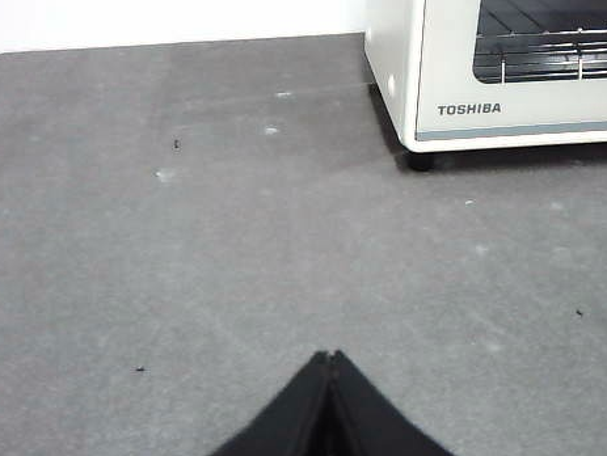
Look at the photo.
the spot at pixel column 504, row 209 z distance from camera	37.5 centimeters.
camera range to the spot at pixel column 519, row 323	28.9 centimeters.
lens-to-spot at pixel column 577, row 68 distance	36.8 centimeters.
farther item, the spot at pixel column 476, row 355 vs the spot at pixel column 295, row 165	The spot at pixel column 295, row 165.
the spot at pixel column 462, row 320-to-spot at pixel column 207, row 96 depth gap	25.8 centimeters.
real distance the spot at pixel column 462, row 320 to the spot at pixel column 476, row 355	2.4 centimeters.
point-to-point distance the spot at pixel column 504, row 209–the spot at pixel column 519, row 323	10.6 centimeters.
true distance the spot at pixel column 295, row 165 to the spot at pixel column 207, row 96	15.9 centimeters.
